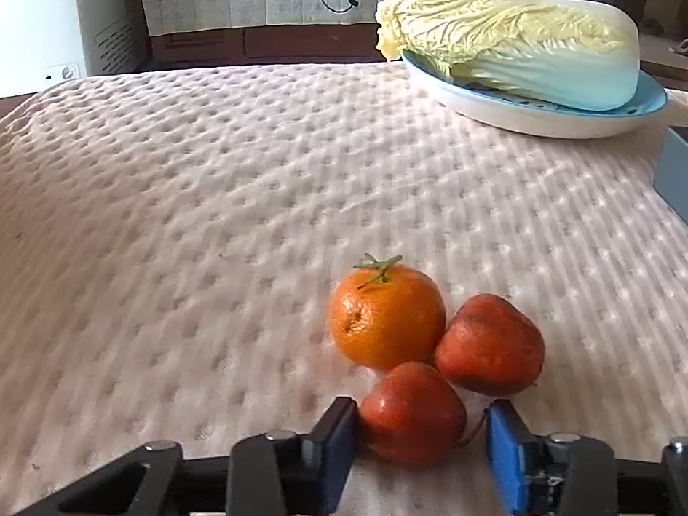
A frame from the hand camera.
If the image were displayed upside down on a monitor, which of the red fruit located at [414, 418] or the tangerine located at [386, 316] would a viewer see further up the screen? the red fruit
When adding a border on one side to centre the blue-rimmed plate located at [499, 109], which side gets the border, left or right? right
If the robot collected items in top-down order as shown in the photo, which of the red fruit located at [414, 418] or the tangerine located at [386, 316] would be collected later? the red fruit
